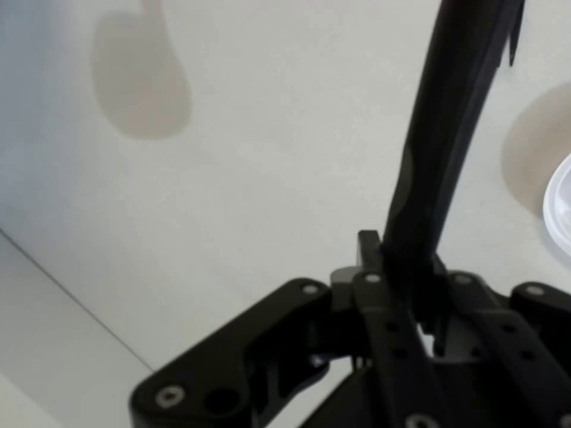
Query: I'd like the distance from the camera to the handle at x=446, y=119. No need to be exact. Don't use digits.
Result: Eleven centimetres
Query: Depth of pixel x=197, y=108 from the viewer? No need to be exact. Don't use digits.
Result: Thirty-two centimetres
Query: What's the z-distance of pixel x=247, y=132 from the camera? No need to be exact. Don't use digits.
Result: Thirty-one centimetres
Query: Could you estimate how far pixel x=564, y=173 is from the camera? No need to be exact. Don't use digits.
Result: Twenty-four centimetres
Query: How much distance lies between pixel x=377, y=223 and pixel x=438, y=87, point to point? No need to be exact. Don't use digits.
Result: Twenty-one centimetres
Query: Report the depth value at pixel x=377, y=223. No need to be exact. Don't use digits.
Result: Thirty-one centimetres
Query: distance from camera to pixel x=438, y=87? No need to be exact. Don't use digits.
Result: Eleven centimetres
